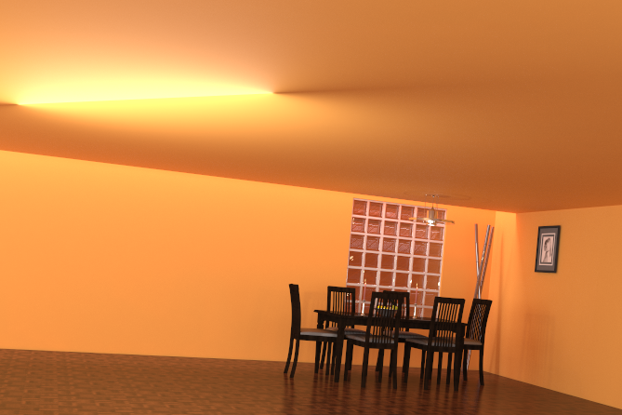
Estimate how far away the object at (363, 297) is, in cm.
731.3
